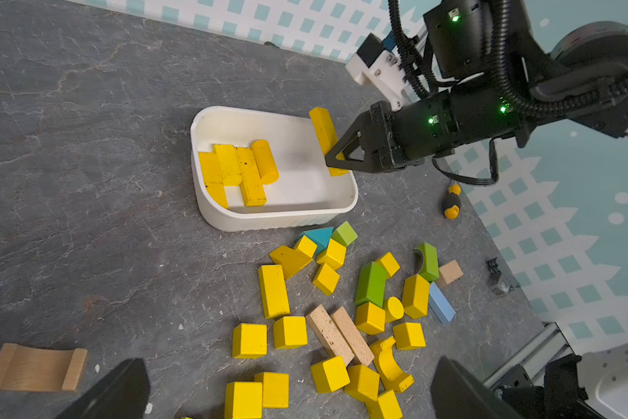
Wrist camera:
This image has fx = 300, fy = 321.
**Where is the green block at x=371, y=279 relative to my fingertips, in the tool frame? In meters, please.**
right 0.126 metres, down 0.201 metres, forward 0.290 metres

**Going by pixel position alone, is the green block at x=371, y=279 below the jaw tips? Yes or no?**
no

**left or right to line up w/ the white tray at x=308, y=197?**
right

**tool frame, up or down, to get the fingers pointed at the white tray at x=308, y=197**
down

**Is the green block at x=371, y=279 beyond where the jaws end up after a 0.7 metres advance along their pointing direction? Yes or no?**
no

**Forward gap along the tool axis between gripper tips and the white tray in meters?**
0.392 metres

